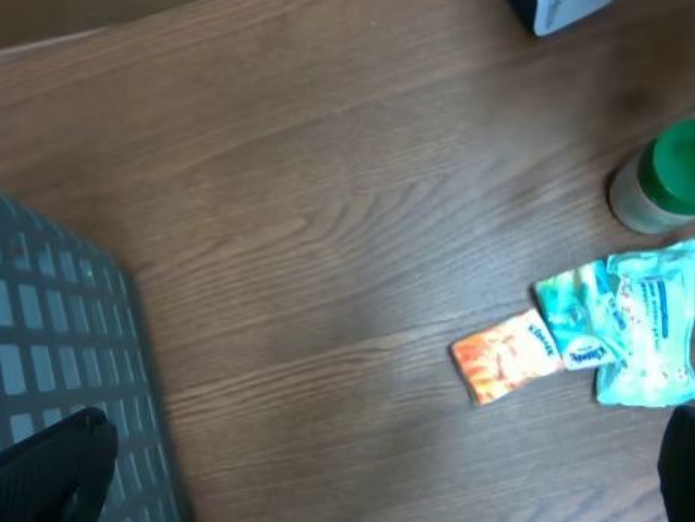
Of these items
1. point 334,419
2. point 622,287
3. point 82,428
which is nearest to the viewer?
point 82,428

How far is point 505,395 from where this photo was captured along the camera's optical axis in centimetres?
39.1

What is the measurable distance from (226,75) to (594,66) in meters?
0.347

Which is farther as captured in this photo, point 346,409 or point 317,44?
point 317,44

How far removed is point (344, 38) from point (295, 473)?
0.400 metres

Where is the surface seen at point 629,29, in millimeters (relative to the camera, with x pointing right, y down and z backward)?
(259, -213, -430)

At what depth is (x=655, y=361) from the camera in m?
0.354

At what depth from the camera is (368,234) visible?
432mm

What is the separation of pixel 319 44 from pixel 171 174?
7.47 inches

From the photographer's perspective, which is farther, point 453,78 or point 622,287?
point 453,78

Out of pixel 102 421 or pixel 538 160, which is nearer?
pixel 102 421

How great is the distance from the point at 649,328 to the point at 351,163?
280 mm

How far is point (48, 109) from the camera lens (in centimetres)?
50.4

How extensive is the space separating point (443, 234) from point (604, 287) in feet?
0.446

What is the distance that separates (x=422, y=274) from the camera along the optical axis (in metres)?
0.419

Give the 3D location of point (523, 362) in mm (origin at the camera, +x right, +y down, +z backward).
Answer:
(135, 78, -364)

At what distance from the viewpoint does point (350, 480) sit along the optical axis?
1.303 feet

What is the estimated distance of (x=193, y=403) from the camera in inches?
16.84

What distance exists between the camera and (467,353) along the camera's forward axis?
1.238 feet

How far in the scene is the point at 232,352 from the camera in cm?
43.1

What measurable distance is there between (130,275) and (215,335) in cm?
10.1

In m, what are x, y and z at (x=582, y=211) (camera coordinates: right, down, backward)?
(0.202, -0.042, -0.408)

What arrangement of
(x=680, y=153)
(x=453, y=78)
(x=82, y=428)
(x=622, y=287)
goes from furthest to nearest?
(x=453, y=78), (x=622, y=287), (x=680, y=153), (x=82, y=428)
